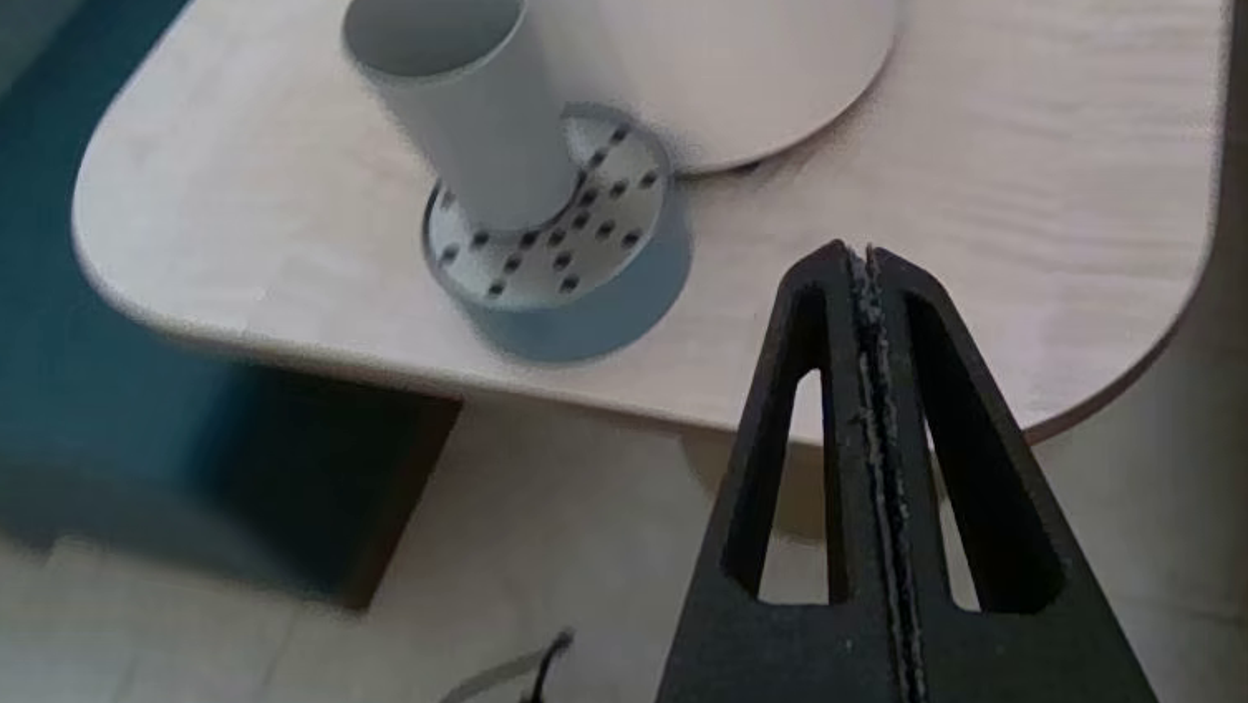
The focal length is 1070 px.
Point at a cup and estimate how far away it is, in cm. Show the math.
Location: (441, 38)
Opposite edges: (406, 133), (540, 47)
Apparent size = √((540 - 406)² + (133 - 47)²) = 159 px
Physical size ≈ 6.3 cm
Depth = focal length × physical size / apparent size = 1070 × 6.3 / 159 = 42.4 cm
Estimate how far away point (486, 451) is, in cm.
132.0
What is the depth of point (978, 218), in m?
0.507
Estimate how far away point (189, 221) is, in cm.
58.5
